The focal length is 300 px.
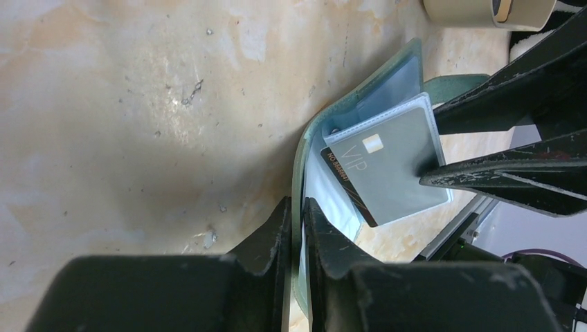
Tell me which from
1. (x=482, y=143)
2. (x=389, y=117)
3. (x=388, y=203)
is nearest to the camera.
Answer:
(x=389, y=117)

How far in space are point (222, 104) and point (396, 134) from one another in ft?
0.283

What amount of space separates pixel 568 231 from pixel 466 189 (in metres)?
0.625

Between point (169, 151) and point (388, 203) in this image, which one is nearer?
point (169, 151)

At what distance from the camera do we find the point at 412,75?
0.179m

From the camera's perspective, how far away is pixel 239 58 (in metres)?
0.117

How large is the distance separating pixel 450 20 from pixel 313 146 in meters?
0.125

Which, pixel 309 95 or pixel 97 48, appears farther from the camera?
pixel 309 95

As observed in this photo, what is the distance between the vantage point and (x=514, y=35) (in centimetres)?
34.9

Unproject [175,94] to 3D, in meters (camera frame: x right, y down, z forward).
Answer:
(-0.043, -0.025, 0.104)

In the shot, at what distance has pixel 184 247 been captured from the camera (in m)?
0.125

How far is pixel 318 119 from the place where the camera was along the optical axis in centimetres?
15.3

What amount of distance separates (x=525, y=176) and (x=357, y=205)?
8.7cm

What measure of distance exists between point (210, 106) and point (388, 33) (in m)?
0.125

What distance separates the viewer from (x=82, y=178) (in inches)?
3.61

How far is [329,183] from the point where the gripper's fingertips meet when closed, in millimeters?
31

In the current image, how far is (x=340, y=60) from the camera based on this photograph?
0.518 feet

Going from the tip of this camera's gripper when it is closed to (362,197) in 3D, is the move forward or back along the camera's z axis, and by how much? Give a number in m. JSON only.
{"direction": "forward", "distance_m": 0.031}

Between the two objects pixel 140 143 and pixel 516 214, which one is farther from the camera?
pixel 516 214

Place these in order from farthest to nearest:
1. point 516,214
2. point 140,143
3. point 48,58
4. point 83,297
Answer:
1. point 516,214
2. point 140,143
3. point 48,58
4. point 83,297

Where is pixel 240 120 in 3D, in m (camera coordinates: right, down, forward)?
(-0.024, -0.019, 0.126)

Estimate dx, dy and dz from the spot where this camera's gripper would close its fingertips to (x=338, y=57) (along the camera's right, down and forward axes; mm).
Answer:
(21, -76, 7)

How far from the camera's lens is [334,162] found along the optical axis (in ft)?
0.534

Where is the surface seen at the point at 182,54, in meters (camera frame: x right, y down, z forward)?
(-0.040, -0.038, 0.101)

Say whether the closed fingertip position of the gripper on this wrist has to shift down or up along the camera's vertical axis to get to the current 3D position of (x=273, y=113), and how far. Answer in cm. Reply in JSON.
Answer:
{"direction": "up", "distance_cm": 4.3}

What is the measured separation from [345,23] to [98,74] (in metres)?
0.115

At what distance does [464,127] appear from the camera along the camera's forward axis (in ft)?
0.584
